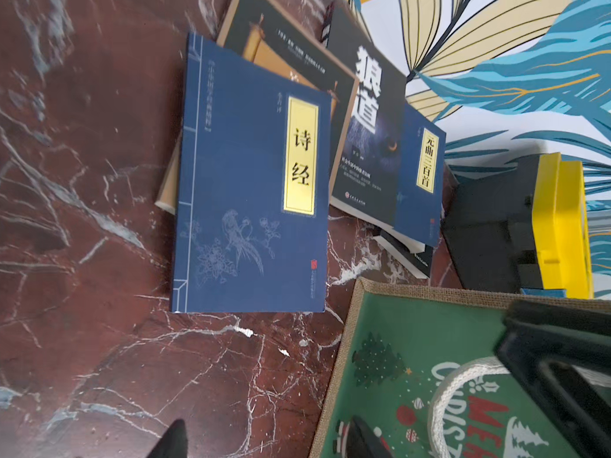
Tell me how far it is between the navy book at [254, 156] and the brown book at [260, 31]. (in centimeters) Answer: 11.4 centimeters
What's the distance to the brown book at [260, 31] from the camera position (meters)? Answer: 0.259 meters
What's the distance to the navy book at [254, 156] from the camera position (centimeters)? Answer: 23.5 centimeters
